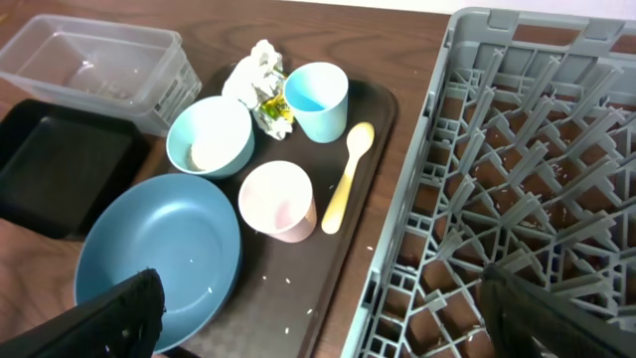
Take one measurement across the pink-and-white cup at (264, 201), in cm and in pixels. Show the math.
Actual size ≈ 7.7 cm
Edges: (238, 201), (313, 201)
Apparent size = 313 - 238 = 75 px
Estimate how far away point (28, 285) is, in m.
0.433
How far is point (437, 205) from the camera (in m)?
0.362
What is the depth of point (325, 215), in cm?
39.1
